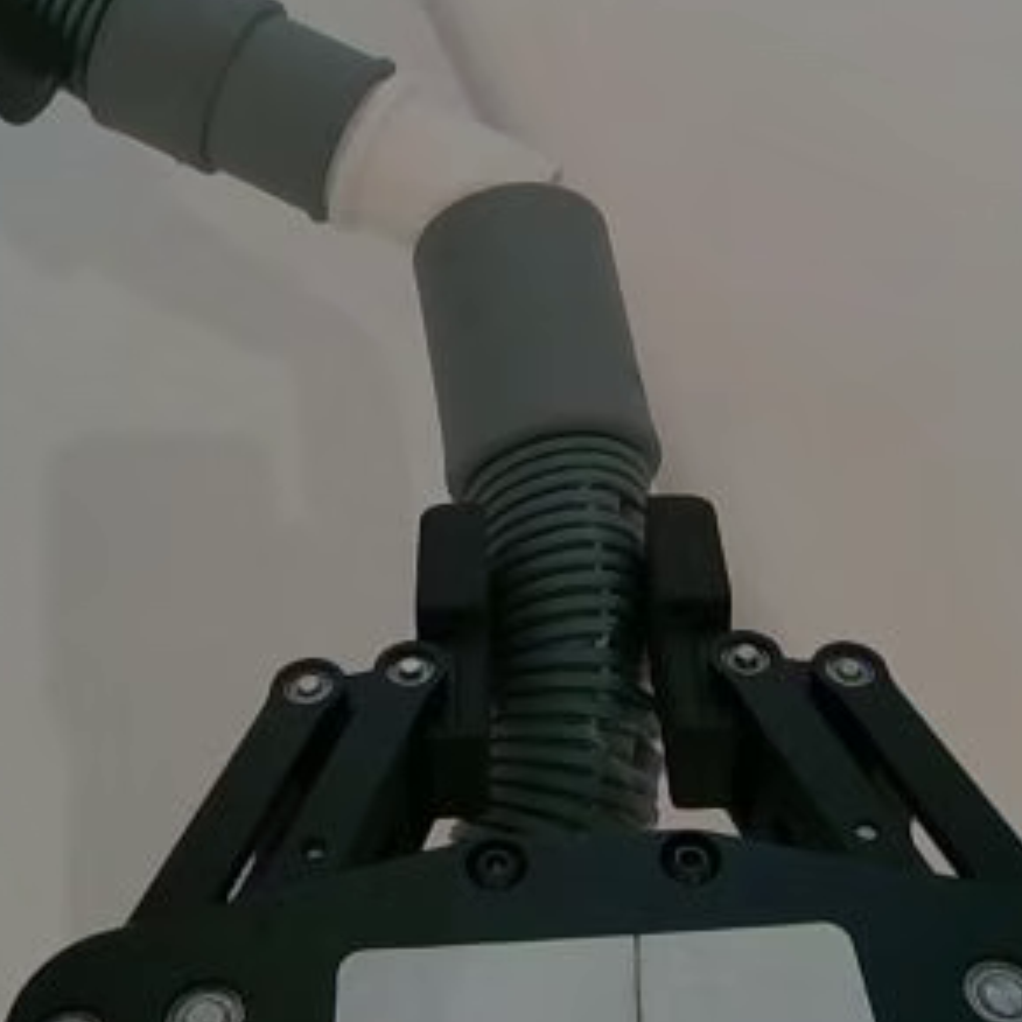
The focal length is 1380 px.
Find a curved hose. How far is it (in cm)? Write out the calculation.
Pixel: (565, 498)
Edges: (498, 635), (641, 631)
Size in the image = sqrt((641 - 498)^2 + (635 - 631)^2) = 143 px
Real size ≈ 1.7 cm
Distance = focal length * real size / size in the image = 1380 * 1.7 / 143 = 16.4 cm
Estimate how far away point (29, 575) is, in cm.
28.0
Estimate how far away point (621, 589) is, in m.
0.164
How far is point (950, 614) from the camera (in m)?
0.321
